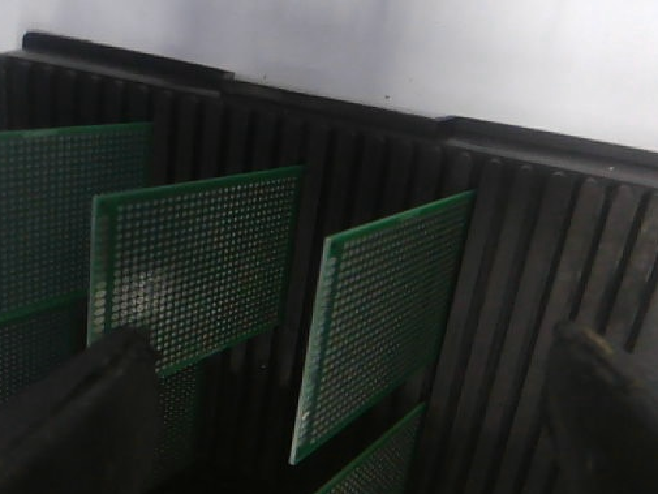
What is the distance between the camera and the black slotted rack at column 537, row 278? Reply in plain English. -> The camera is 198 millimeters from the black slotted rack at column 537, row 278.
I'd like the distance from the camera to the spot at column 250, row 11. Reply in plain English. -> I'd say 240 millimeters.
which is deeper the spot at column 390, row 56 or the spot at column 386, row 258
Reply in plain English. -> My answer is the spot at column 390, row 56.
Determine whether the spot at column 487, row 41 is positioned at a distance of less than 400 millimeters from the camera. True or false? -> true
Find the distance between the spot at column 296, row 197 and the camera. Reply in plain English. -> Looks like 213 millimeters.
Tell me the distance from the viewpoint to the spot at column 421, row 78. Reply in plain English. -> Estimated at 228 millimeters.
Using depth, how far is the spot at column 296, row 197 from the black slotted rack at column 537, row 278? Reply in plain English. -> About 81 millimeters apart.
